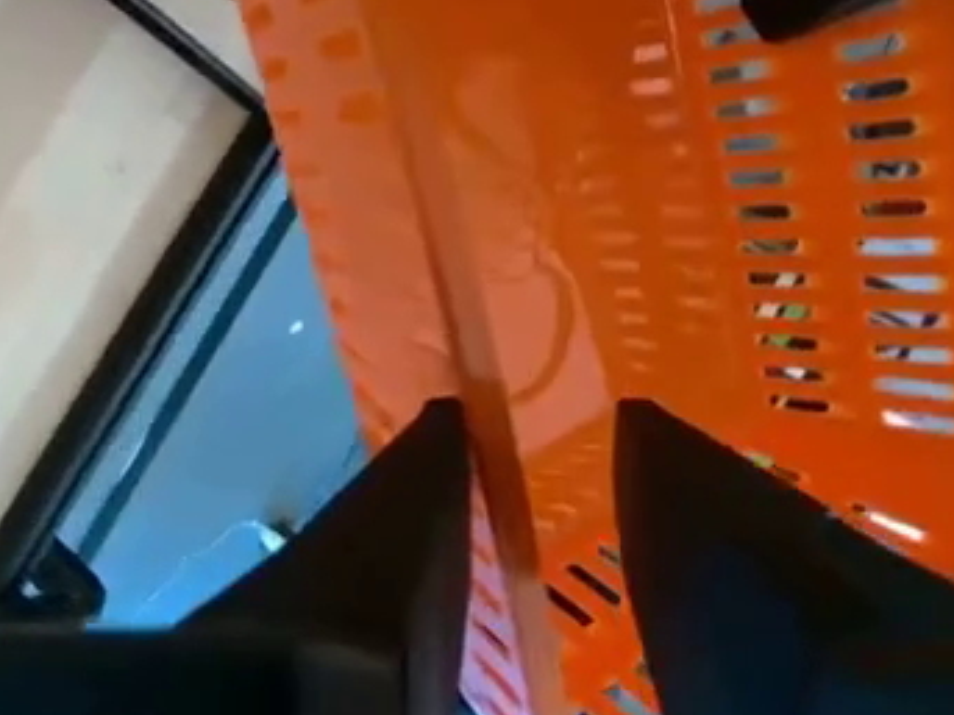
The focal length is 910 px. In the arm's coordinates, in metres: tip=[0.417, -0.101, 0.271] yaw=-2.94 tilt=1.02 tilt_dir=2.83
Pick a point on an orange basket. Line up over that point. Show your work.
Orange basket: pixel (638, 204)
Going straight down, the gripper lands at: (510, 443)
Error right in the image: about 0.101 m
Error up in the image: about -0.042 m, ignoring height (the point only appears above the landing spot because of the viewpoint)
Image right, in the arm's axes = (cos(yaw), sin(yaw)) = (cos(-2.94), sin(-2.94)) = (-0.980, -0.200)
Image up, in the arm's axes = (-sin(yaw), cos(yaw)) = (0.200, -0.980)
Move = error right * image right + error up * image up = 0.101 * (-0.980, -0.200) + (-0.042) * (0.200, -0.980) = (-0.107, 0.021) m
Goal = tip + move = (0.417, -0.101) + (-0.107, 0.021) = (0.310, -0.080) m
Distance to move = sqrt((-0.107)^2 + 0.021^2) = 0.109 m
Lined up to begin with (within 0.02 m)? 0.109 >= 0.02, so no
